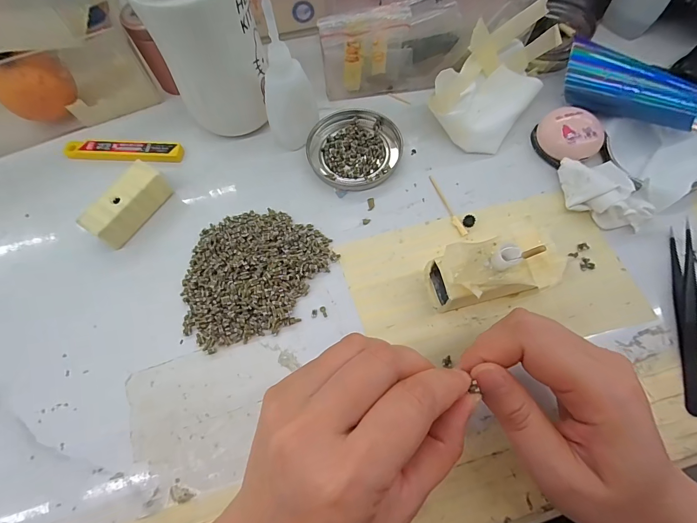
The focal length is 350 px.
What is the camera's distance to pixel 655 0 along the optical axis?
12.68 inches

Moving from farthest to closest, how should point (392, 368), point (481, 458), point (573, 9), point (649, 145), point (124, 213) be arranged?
point (573, 9) > point (649, 145) > point (124, 213) > point (481, 458) > point (392, 368)

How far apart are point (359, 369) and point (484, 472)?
0.14 metres

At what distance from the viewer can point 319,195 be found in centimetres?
28.7

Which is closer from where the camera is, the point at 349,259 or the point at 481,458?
the point at 481,458

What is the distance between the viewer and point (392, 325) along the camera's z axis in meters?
0.24

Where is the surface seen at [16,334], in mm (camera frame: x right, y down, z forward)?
(-236, 52, 249)

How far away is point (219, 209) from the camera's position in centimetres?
28.6

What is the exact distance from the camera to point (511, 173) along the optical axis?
0.29m

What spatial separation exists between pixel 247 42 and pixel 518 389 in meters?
0.28

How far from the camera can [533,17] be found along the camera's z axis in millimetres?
265

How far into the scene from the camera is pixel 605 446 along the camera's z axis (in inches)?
5.77

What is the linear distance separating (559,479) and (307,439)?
114mm

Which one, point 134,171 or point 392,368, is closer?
point 392,368

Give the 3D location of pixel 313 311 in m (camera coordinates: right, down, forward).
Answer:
(-0.025, 0.036, 0.250)

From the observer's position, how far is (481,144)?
0.29 m

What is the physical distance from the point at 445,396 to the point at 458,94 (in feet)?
0.77

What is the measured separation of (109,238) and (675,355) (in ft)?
1.32

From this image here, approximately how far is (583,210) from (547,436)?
0.19 m

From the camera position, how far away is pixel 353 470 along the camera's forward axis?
0.11m

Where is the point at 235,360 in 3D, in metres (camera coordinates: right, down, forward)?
(-0.077, 0.068, 0.240)

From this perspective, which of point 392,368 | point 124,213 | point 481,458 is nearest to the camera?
point 392,368

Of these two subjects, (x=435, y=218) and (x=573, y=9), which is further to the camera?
(x=573, y=9)
